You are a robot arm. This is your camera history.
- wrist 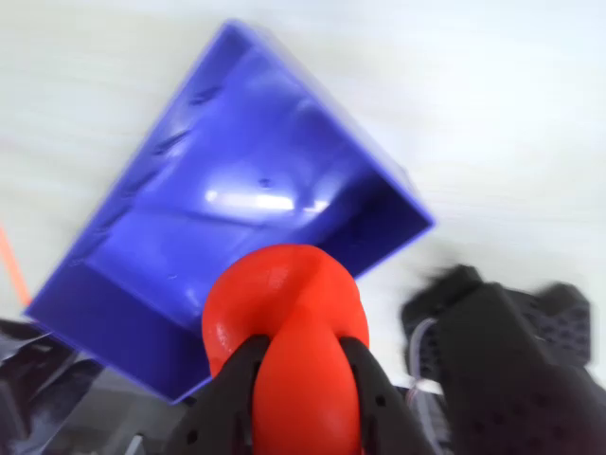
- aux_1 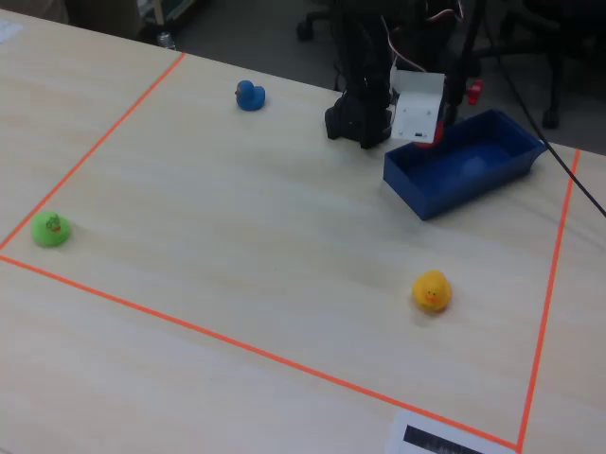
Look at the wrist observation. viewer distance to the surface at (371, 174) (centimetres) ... 20
